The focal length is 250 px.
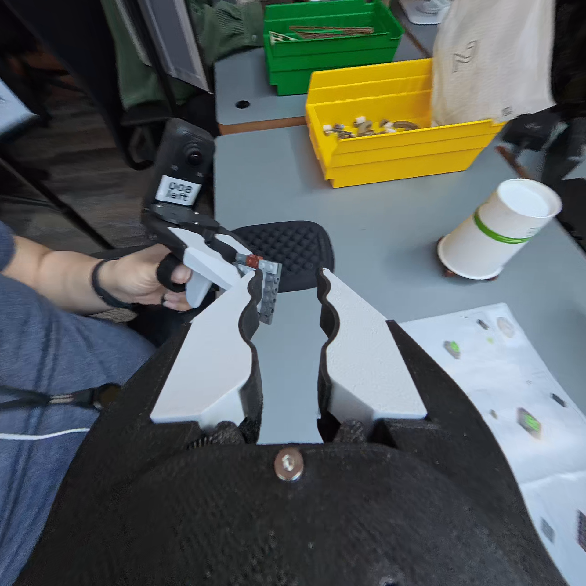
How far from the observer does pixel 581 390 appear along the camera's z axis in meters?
0.30

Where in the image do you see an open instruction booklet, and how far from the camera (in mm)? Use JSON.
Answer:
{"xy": [494, 380], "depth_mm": 310}

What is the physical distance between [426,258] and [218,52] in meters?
0.79

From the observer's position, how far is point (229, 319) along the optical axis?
0.10 m

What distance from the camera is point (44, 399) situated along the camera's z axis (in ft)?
0.76

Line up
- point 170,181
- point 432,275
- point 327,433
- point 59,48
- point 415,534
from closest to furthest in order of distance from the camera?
point 415,534 < point 170,181 < point 327,433 < point 432,275 < point 59,48

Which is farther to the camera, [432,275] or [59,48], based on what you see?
[59,48]

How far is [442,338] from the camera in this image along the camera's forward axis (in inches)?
13.24

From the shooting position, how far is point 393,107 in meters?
0.53

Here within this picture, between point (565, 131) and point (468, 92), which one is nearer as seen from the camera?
point (468, 92)

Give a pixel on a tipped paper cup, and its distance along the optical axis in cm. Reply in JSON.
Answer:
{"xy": [498, 234], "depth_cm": 29.5}

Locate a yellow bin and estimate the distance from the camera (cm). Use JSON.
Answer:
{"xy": [396, 142], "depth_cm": 39.4}

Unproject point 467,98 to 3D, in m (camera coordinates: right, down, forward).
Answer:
(0.281, -0.314, 0.397)

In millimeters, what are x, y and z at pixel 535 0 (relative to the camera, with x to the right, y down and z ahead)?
(300, -363, 305)

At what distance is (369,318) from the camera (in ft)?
0.31

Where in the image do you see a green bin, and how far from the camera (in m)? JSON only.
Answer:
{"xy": [330, 41], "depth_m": 0.515}

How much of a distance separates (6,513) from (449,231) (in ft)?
1.98

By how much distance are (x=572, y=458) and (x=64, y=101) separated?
10.718 ft

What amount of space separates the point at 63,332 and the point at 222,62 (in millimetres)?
803

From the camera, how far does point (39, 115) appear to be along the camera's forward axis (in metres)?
0.52

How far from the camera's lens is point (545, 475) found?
26.2 centimetres

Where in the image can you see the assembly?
(268, 285)
